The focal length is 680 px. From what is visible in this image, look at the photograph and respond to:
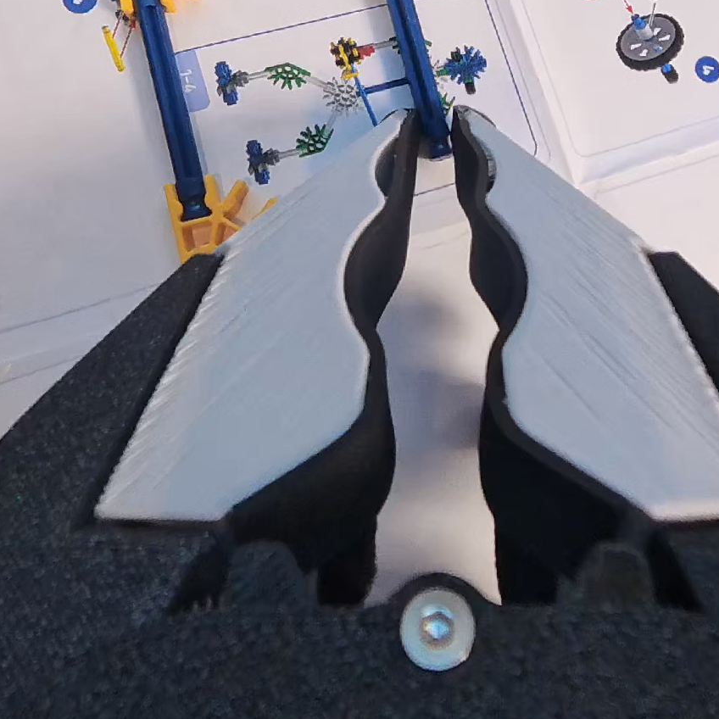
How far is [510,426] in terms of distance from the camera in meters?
0.074

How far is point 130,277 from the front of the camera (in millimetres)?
148

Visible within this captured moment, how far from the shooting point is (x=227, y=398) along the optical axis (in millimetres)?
80

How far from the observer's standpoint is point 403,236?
0.435ft

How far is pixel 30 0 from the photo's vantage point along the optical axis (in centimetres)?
14.1

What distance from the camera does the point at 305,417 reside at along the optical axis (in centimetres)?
7.7

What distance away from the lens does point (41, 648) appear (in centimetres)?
6.5

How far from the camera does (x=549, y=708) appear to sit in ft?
0.176

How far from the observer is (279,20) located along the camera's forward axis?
0.471ft
